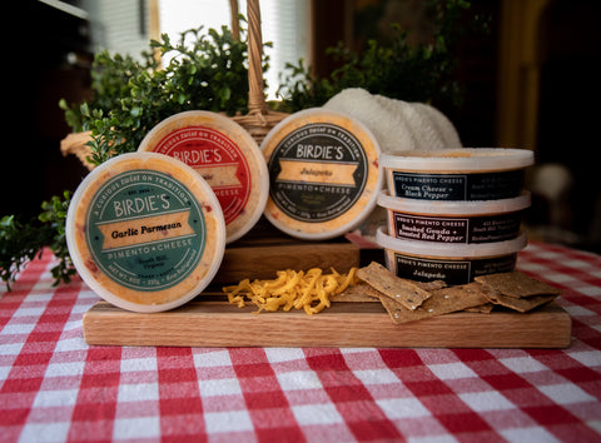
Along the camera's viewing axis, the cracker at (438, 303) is 0.562 m out.
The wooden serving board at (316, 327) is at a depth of 0.560 m.
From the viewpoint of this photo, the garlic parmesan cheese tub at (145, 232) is 0.586 m away.
